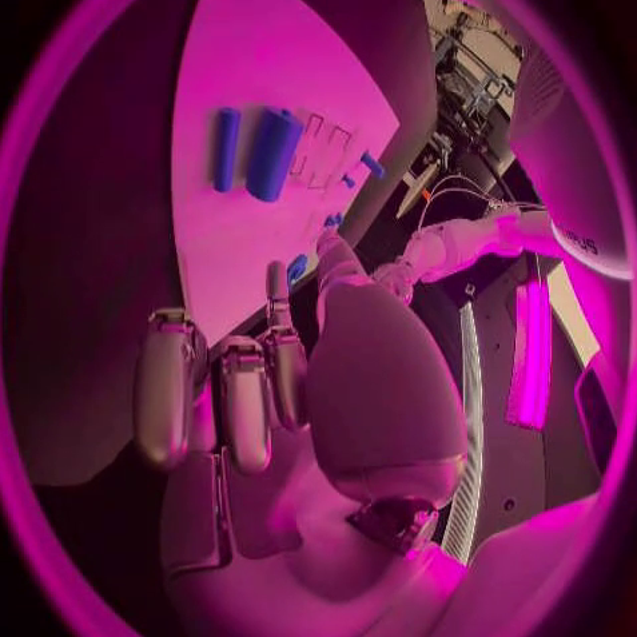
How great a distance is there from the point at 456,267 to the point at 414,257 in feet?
0.404

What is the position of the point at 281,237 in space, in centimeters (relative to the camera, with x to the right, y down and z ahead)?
(-5.7, -10.0, 26.1)

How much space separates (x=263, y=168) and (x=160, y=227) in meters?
0.091

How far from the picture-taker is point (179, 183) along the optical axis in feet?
0.300

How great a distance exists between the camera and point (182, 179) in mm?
91

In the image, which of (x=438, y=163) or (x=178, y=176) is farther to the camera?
(x=438, y=163)

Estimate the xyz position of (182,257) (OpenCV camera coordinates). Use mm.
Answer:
(-128, -47, 135)

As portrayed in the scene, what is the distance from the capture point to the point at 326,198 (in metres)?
0.275

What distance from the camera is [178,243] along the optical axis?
123 millimetres

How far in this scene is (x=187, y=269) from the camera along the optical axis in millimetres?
150

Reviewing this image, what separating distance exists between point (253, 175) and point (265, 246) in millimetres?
122

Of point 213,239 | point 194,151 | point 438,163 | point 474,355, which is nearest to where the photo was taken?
point 194,151

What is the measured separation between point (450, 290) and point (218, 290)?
3.079 metres

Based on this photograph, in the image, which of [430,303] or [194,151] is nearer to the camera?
[194,151]

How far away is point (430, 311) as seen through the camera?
1.777 m

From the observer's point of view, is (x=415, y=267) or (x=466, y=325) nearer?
(x=415, y=267)

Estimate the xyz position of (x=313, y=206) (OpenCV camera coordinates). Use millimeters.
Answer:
(-8, -144, 266)

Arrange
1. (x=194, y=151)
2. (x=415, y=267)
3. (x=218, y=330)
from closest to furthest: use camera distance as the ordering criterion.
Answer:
(x=194, y=151), (x=218, y=330), (x=415, y=267)

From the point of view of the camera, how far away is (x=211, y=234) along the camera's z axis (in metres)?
0.151

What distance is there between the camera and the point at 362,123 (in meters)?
0.191

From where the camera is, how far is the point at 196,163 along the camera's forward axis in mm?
93

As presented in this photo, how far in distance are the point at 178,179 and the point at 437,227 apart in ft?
1.728

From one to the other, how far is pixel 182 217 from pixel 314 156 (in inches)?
5.71
